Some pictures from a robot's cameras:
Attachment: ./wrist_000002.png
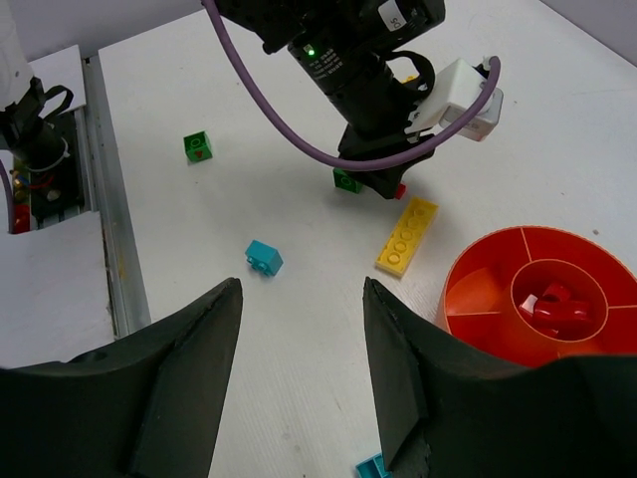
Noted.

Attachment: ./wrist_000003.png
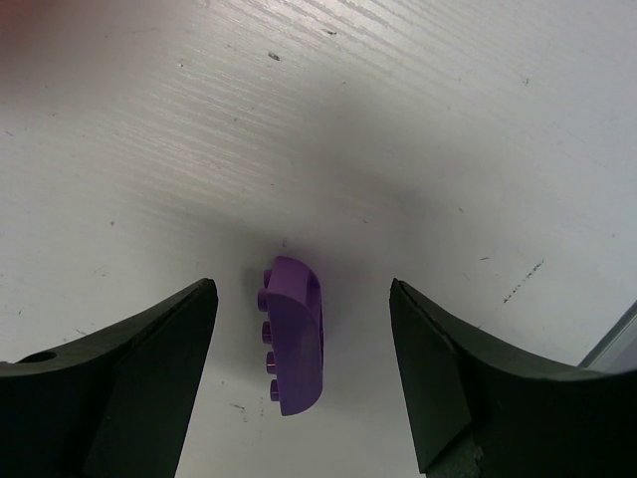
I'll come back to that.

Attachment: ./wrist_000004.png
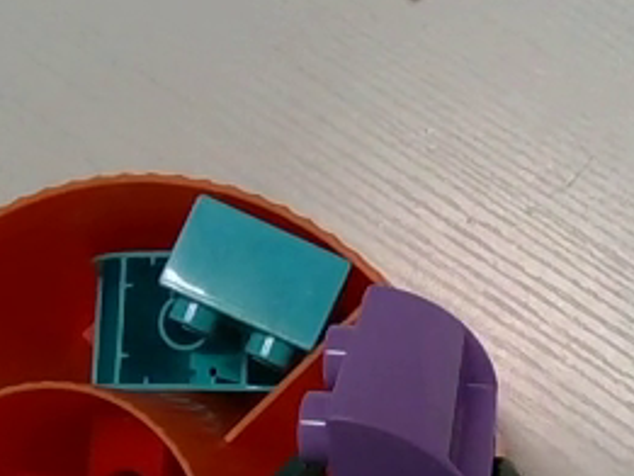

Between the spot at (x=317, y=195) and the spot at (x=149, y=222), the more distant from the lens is the spot at (x=317, y=195).
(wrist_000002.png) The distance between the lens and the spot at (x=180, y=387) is 3.3 inches.
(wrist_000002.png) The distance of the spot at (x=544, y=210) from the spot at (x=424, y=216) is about 5.3 inches.
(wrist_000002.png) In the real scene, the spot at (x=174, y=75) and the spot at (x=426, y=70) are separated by 19.0 inches, point to point.
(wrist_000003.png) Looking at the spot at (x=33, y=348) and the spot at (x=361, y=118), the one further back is the spot at (x=33, y=348).
